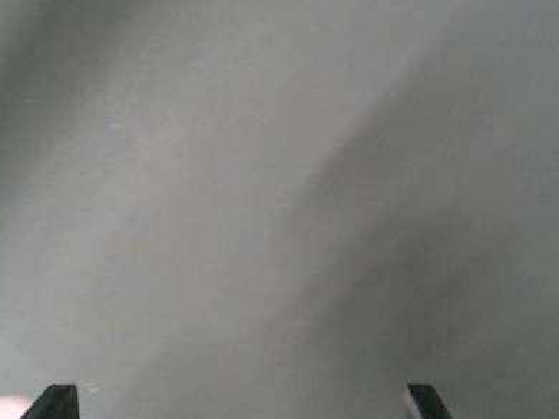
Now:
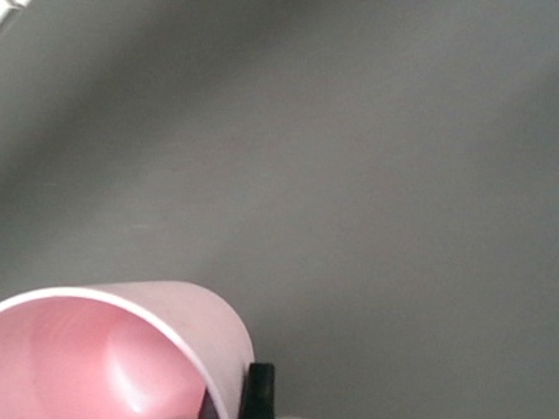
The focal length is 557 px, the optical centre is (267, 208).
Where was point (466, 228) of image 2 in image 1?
[405, 76]
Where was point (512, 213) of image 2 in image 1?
[445, 54]
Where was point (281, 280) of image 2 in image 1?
[248, 153]
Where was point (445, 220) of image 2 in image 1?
[385, 72]
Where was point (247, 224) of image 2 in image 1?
[208, 107]
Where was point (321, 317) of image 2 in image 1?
[289, 181]
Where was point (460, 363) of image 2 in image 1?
[419, 202]
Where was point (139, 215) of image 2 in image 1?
[112, 116]
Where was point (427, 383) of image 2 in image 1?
[392, 225]
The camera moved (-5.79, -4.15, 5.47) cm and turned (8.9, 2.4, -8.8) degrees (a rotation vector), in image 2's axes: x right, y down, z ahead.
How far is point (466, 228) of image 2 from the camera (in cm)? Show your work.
Match in image 1: (405, 76)
Lens distortion: small
With the camera's turn undone = (405, 76) rotated by (-8.9, -2.4, 8.8) degrees = (389, 185)
Shift in x = 389 - 466 = -77 px
Pixels from centre = 389 - 267 = 122 px
Depth = (focal length · move right - pixels from centre · move ahead) / shift = (557 · (-5.79) - 122 · 5.47) / (-77) = (-3225.03 - 667.34) / (-77) = -3892.37 / (-77) = 50.6 cm
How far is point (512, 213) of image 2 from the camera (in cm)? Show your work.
Match in image 1: (445, 54)
Lens distortion: small
With the camera's turn undone = (445, 54) rotated by (-8.9, -2.4, 8.8) degrees = (429, 171)
Shift in x = 429 - 512 = -83 px
Pixels from centre = 429 - 267 = 162 px
Depth = (focal length · move right - pixels from centre · move ahead) / shift = (557 · (-5.79) - 162 · 5.47) / (-83) = (-3225.03 - 886.14) / (-83) = -4111.17 / (-83) = 49.5 cm
